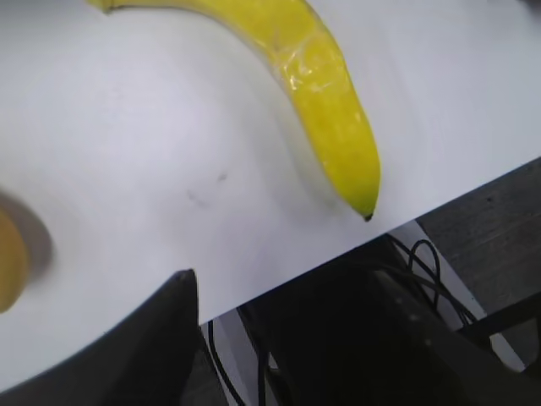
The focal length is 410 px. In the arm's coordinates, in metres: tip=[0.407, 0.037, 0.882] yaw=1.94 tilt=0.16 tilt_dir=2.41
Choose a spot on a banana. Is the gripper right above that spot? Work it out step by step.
Banana: pixel (313, 94)
Spot straight below the gripper: (248, 189)
Offset right in the picture: about 0.030 m
Offset up in the picture: about 0.054 m
Picture right, in the arm's axes = (cos(yaw), sin(yaw)) = (cos(1.94), sin(1.94)) = (-0.361, 0.933)
Picture up, in the arm's axes = (-sin(yaw), cos(yaw)) = (-0.933, -0.361)
Move = offset right * picture right + offset up * picture up = 0.030 * (-0.361, 0.933) + 0.054 * (-0.933, -0.361) = (-0.061, 0.008) m
Goal = tip + move = (0.407, 0.037) + (-0.061, 0.008) = (0.346, 0.045) m
Length of the move = sqrt((-0.061)^2 + 0.008^2) = 0.062 m
Lined up (within 0.02 m)? 0.062 >= 0.02, so no
